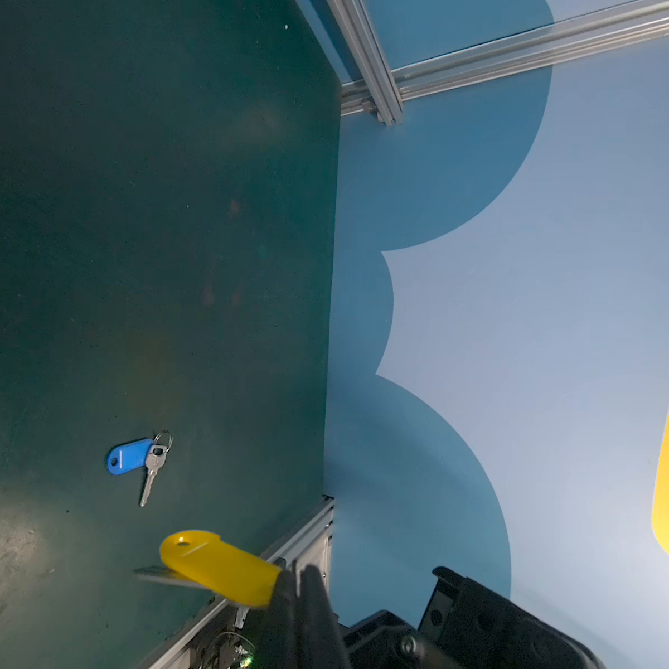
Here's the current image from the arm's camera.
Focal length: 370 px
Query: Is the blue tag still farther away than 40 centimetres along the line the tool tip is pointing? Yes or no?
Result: No.
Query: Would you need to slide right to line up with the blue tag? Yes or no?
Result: No.
